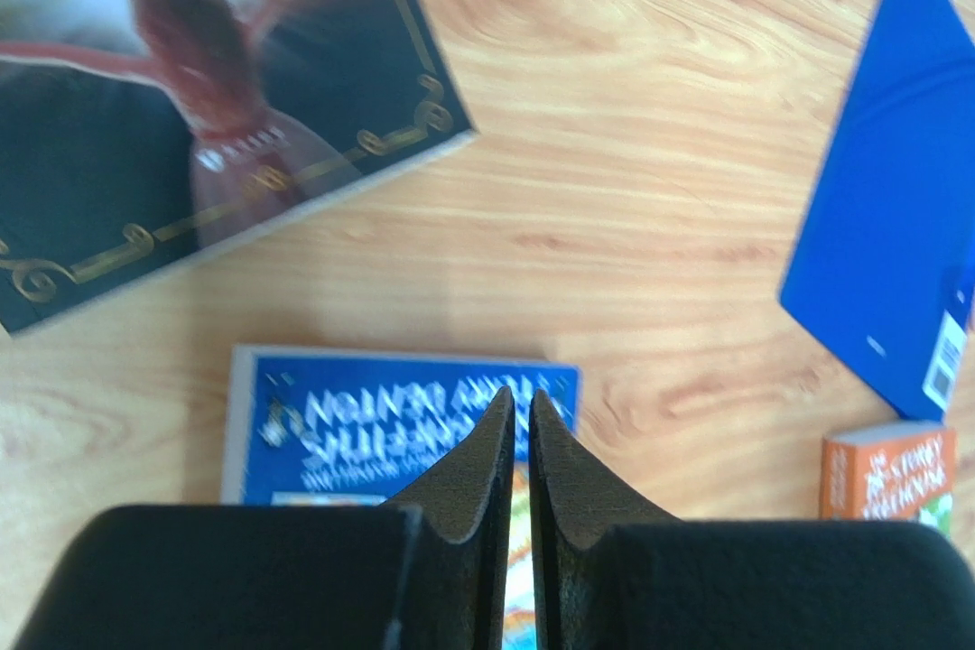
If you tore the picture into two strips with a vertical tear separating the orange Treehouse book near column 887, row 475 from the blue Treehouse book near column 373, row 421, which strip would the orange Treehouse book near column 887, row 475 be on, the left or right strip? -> Right.
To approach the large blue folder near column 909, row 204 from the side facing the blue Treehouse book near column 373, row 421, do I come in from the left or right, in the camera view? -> Left.
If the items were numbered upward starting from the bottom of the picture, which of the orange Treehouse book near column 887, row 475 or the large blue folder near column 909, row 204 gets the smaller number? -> The orange Treehouse book.
